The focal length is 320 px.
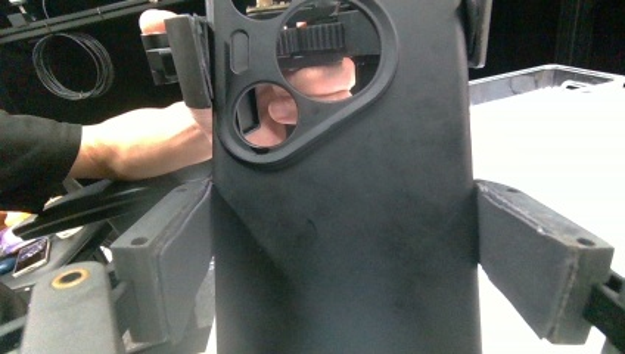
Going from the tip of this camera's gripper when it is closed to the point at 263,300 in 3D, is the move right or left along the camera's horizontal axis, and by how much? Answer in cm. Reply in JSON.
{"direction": "left", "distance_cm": 2.3}

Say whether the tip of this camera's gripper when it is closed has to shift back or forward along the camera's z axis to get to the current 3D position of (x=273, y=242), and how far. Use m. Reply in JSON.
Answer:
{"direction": "back", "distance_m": 0.018}

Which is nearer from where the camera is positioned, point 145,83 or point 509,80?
point 509,80

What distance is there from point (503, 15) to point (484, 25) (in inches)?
41.49

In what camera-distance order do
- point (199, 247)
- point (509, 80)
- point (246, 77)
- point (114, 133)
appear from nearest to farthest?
point (199, 247)
point (246, 77)
point (509, 80)
point (114, 133)

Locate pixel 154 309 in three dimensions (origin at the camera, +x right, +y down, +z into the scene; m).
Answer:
(-0.034, 0.028, 0.068)

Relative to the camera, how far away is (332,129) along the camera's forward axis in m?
0.09

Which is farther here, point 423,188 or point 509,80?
point 509,80

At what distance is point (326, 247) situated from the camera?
0.09 metres

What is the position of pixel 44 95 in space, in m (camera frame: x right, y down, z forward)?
(-1.093, -0.340, 1.302)

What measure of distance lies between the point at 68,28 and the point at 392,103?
61.23 inches

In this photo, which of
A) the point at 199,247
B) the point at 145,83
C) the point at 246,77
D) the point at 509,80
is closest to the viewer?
the point at 199,247

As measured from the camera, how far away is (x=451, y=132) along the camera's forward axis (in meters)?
0.09

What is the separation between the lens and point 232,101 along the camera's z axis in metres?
0.12

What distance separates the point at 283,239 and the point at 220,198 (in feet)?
0.07

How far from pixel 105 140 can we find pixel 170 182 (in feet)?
0.29

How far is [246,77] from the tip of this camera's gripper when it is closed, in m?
0.06

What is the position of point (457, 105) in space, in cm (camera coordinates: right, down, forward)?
(4.0, -2.0, 8.7)

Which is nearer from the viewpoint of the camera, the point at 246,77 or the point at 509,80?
the point at 246,77

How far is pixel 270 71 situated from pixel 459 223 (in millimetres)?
80

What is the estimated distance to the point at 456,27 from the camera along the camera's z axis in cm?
8.5

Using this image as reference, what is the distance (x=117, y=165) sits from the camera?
1.325 ft

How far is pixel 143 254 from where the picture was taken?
0.07 meters

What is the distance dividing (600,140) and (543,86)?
8.4 cm

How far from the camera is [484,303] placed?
7.73 inches

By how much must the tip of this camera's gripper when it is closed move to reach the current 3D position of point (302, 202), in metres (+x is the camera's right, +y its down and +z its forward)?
(-0.011, -0.001, -0.021)

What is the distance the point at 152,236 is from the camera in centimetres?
7.0
